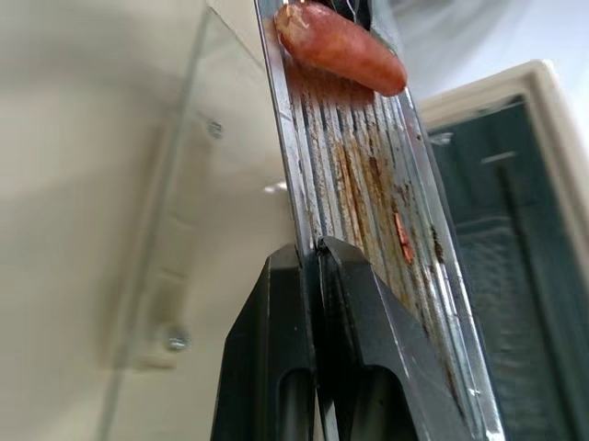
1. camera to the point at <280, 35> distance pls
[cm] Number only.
11.5
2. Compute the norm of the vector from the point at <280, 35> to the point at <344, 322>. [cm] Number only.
9.3
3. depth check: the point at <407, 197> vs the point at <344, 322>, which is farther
point at <407, 197>
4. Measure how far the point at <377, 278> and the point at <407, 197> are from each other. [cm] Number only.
9.0
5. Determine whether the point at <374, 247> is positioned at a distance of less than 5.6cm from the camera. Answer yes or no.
No.
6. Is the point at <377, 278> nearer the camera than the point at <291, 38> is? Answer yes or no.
Yes.
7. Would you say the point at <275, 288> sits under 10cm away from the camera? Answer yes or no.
Yes.
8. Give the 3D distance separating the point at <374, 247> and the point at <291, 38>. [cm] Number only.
7.6
